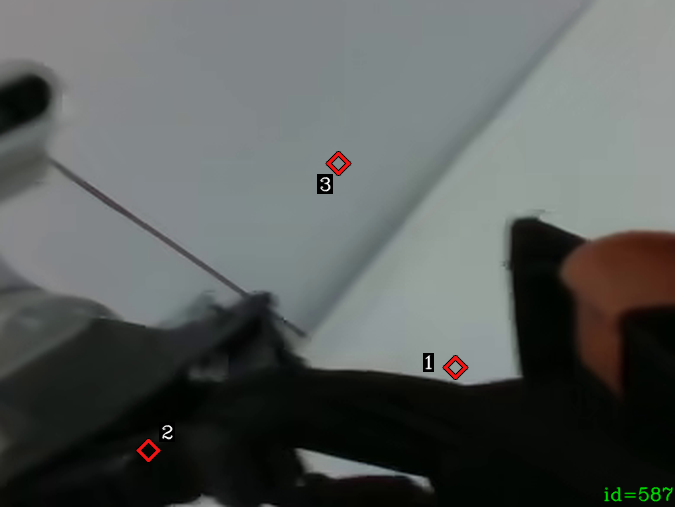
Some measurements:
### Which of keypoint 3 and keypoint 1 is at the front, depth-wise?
keypoint 1

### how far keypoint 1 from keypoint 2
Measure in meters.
0.379

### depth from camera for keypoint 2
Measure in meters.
0.275

